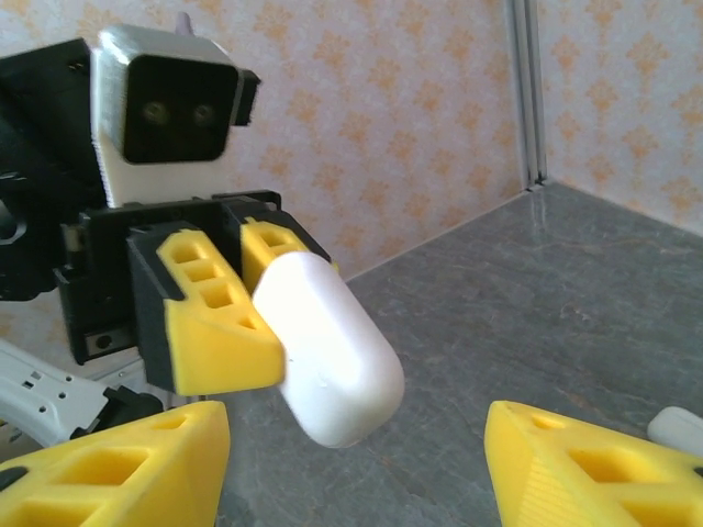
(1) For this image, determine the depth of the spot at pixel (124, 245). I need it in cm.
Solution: Close to 16.8 centimetres.
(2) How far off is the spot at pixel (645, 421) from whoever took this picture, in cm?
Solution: Looks like 40.5 centimetres.
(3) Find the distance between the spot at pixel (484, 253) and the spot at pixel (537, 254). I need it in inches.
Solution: About 3.2 inches, straight-line.
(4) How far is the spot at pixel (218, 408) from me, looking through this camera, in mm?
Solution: Looks like 87 millimetres.
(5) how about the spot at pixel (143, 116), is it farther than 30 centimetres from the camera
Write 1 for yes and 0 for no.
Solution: 0
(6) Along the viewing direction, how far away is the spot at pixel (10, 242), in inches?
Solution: It's roughly 9.2 inches from the lens.
